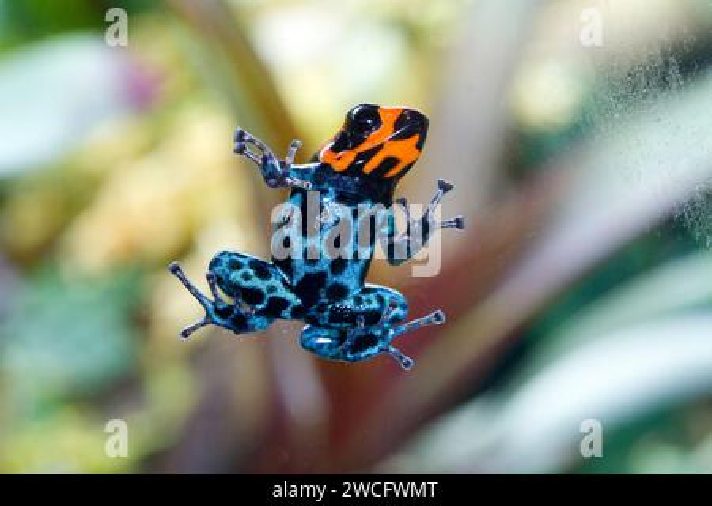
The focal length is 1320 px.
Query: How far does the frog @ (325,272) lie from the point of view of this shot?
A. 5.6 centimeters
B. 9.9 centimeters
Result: B.
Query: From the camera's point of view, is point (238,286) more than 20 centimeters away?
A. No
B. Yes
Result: A.
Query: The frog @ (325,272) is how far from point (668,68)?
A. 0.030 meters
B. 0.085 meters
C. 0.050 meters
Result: C.
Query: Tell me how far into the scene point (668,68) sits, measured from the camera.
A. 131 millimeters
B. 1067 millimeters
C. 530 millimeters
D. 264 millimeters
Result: A.
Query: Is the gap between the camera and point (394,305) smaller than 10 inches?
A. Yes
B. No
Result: A.
